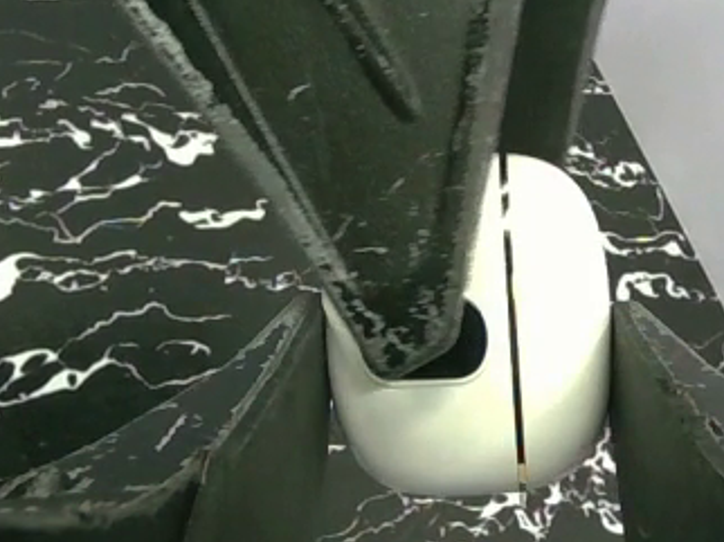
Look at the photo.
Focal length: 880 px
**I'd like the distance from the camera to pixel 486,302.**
Its depth is about 12.9 cm.

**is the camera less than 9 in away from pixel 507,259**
yes

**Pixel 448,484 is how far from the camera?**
Depth: 13.8 cm.

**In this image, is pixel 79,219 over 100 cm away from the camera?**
no

